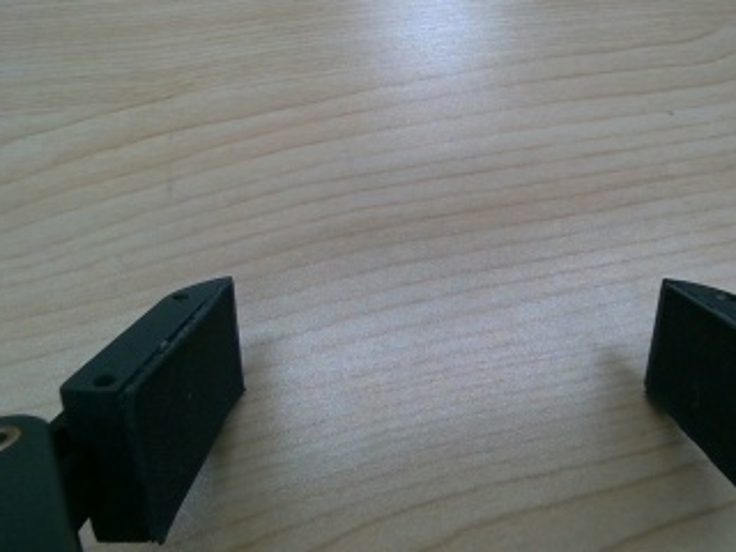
Is the distance from the camera to pixel 564,428 smaller than the distance from the camera to pixel 704,300? Return JSON. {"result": false}
What's the range from the camera to pixel 155,201 (millimeters)? Return JSON. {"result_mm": 125}
Pixel 155,201 and pixel 90,166: distance (millimeters)? Return JSON. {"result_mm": 22}
